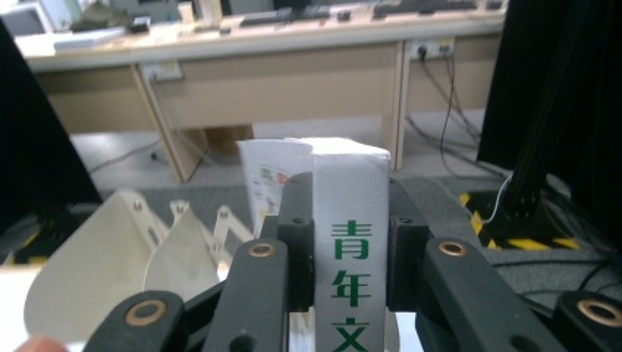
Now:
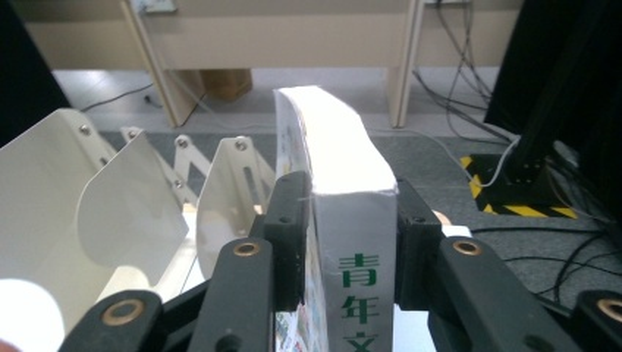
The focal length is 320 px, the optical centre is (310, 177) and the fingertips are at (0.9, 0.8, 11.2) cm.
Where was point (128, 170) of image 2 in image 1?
[179, 241]
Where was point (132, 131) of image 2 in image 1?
[180, 206]
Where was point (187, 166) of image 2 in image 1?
[225, 233]
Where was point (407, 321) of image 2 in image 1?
out of view
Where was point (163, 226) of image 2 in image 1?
[199, 286]
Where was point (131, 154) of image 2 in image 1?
[179, 226]
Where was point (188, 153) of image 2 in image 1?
[228, 222]
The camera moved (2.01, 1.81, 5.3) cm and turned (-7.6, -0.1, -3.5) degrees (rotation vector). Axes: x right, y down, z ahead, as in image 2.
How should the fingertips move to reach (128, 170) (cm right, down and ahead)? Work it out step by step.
Same point in image 1: (179, 241)
Lens distortion: small
Without the rotation = (179, 241) rotated by (7.6, 0.1, 3.5) degrees = (179, 190)
Parallax in x = 179 - 128 = 51 px
Pixels from centre = 179 - 310 = -131 px
Depth = (focal length * move right - pixels from centre * move ahead) / parallax = (320 * 2.01 - (-131) * 5.3) / 51 = (643.2 - (-694.3)) / 51 = 1337.5 / 51 = 26.2 cm
Right of the camera = (x - centre x) * depth / focal length = (128 - 310) * 26.2 / 320 = -14.9 cm
Down from the camera = (y - centre y) * depth / focal length = (170 - 177) * 26.2 / 320 = -0.6 cm
From the fingertips = (right, down, depth) - fingertips = (-14.9, -0.6, 26.2) - (0.9, 0.8, 11.2) = (-15.8, -1.4, 15.0) cm
If I closed now, would that point be between the fingertips? no
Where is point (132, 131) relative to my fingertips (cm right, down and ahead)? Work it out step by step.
Same point in image 1: (180, 206)
Lens distortion: small
Without the rotation = (180, 206) rotated by (7.6, 0.1, 3.5) degrees = (181, 156)
Parallax in x = 181 - 132 = 49 px
Pixels from centre = 181 - 310 = -129 px
Depth = (focal length * move right - pixels from centre * move ahead) / parallax = (320 * 2.01 - (-129) * 5.3) / 49 = (643.2 - (-683.7)) / 49 = 1326.9 / 49 = 27.1 cm
Right of the camera ≈ -15.2 cm
Down from the camera ≈ -4.0 cm
From the fingertips = (right, down, depth) - fingertips = (-15.2, -4.0, 27.1) - (0.9, 0.8, 11.2) = (-16.1, -4.8, 15.9) cm
If I closed now, would that point be between the fingertips? no
